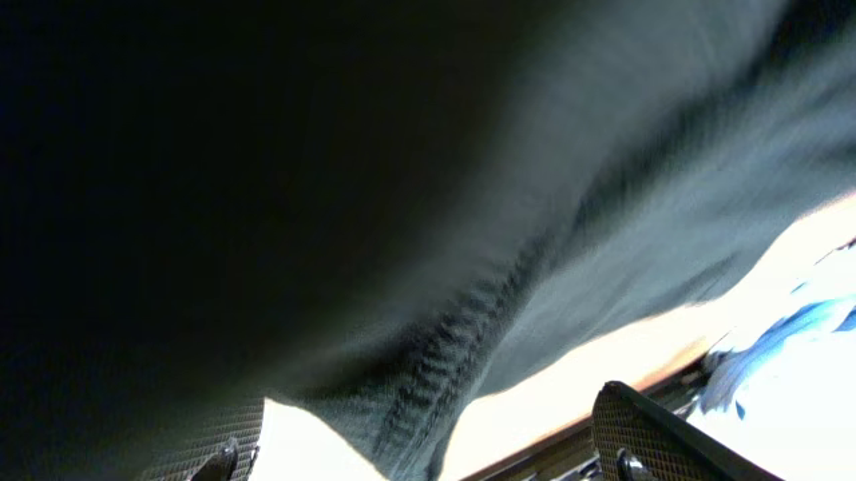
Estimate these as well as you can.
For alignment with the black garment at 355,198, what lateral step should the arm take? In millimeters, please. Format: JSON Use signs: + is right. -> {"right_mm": -12}
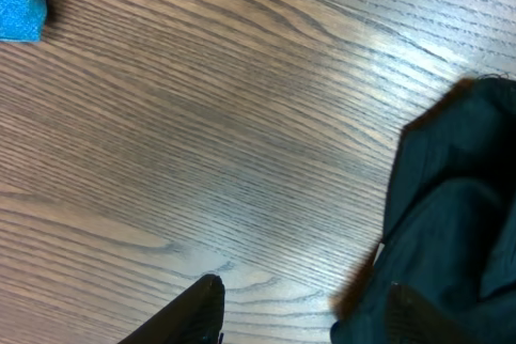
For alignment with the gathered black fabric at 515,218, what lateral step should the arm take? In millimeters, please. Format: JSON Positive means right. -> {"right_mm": 115}
